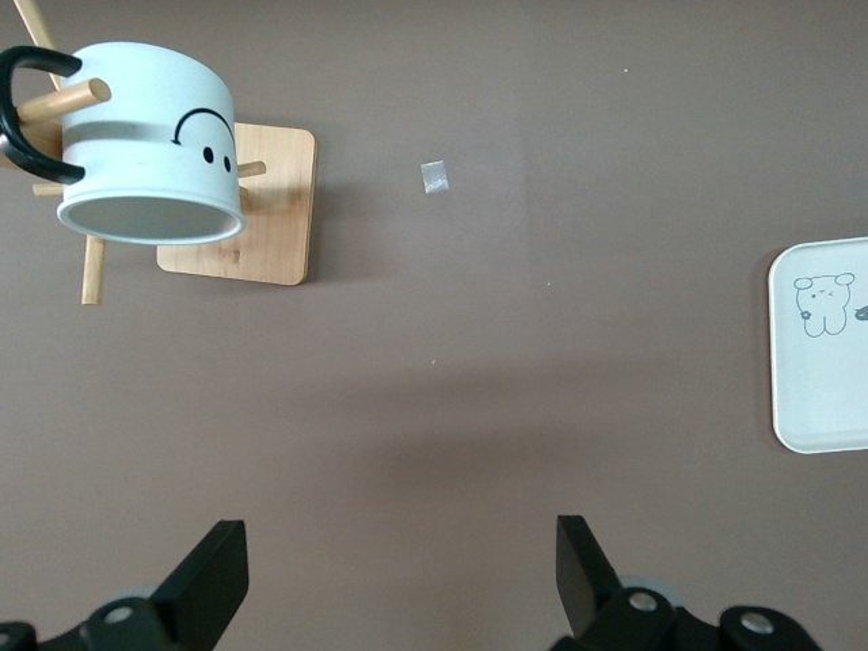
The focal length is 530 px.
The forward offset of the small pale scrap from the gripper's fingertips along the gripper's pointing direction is 40 centimetres.
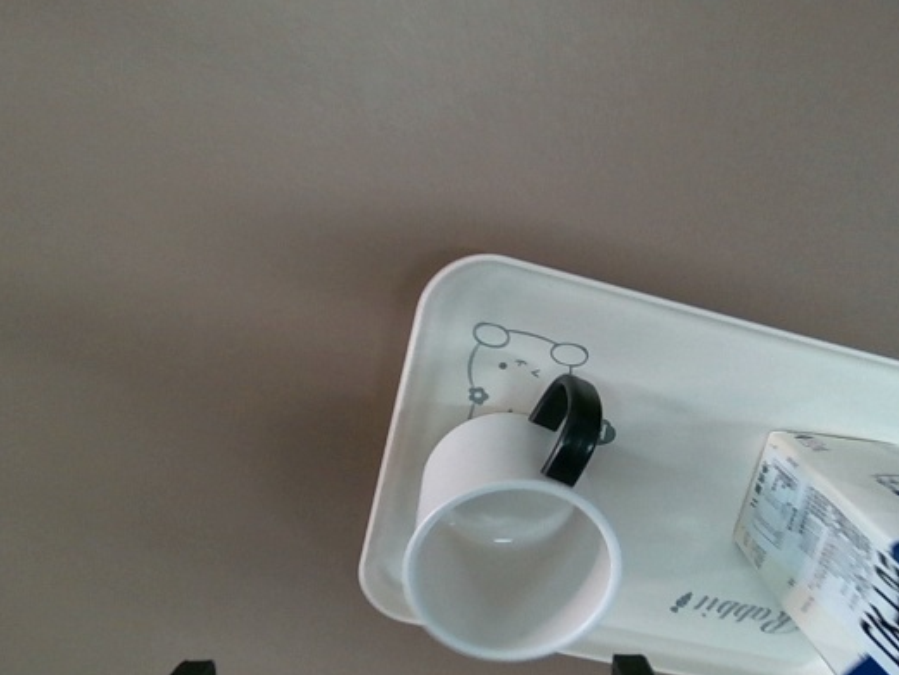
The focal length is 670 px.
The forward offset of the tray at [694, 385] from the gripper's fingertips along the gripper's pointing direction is 19 centimetres.
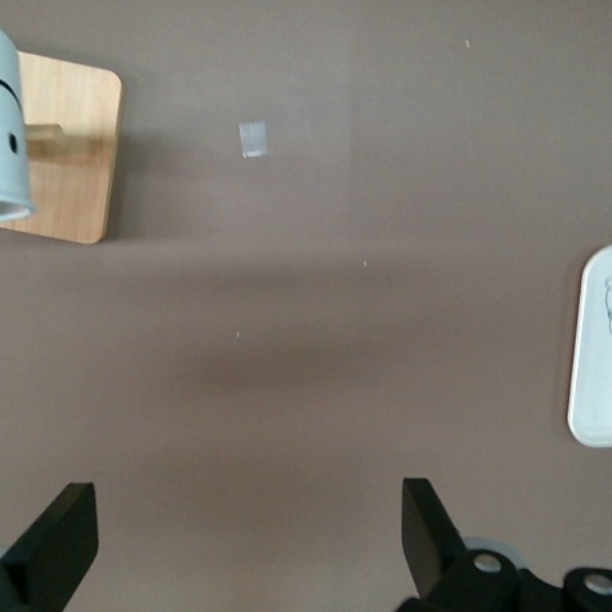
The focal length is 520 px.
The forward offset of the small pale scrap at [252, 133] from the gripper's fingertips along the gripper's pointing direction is 34 centimetres.
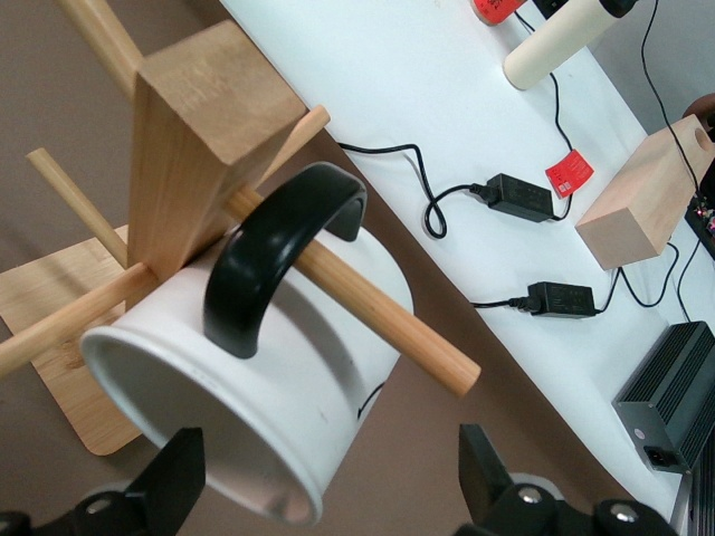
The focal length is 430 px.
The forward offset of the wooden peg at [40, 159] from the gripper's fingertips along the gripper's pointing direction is 6 centimetres.
